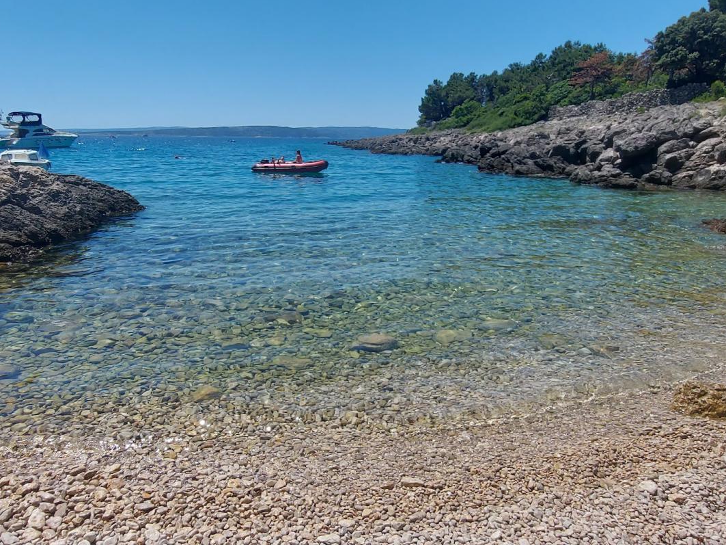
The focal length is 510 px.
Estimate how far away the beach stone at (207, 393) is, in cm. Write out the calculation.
Opposite edges: (190, 396), (220, 389)
Actual size ≈ 39.7 cm
Apparent size = √((220 - 190)² + (396 - 389)²) = 31 px
Distance from the camera = focal length × actual size / apparent size = 510 × 39.7 / 31 = 653.1 cm
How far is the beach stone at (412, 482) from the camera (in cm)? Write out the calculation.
Opposite edges: (400, 481), (425, 484)
Actual size ≈ 23.9 cm
Apparent size = √((425 - 400)² + (484 - 481)²) = 25 px
Distance from the camera = focal length × actual size / apparent size = 510 × 23.9 / 25 = 487.6 cm
